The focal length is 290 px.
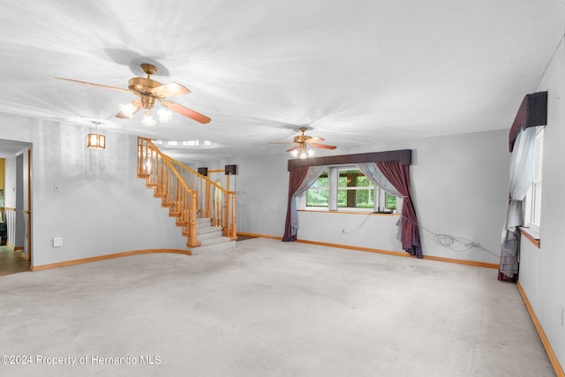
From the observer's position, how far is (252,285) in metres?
3.85

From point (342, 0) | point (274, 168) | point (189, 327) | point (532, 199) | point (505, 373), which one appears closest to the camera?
point (342, 0)

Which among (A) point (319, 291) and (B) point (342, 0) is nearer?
(B) point (342, 0)

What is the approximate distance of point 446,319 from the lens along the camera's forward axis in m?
2.87

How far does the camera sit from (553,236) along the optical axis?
2262mm

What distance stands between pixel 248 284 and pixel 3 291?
2.95m

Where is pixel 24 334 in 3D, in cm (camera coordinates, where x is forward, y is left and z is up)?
(248, 220, -124)

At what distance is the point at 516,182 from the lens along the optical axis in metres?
3.58

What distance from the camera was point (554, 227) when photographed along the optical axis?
7.25ft

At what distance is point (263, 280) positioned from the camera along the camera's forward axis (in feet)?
13.4

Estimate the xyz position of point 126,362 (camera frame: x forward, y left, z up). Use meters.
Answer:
(2.09, 1.12, -1.25)

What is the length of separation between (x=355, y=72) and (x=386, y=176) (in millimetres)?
3689

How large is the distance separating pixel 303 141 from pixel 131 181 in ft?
11.4

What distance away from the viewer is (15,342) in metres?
2.34

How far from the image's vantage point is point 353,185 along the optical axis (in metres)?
6.80

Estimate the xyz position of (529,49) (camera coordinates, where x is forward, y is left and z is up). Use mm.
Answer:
(2199, -1870, 1057)

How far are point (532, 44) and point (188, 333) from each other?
355 cm

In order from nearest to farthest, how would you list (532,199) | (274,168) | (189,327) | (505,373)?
(505,373) < (189,327) < (532,199) < (274,168)

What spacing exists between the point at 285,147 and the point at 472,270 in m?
4.22

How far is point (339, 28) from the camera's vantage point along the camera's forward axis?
1.96 m

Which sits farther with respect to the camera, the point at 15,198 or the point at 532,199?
the point at 15,198

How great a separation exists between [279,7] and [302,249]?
17.3ft
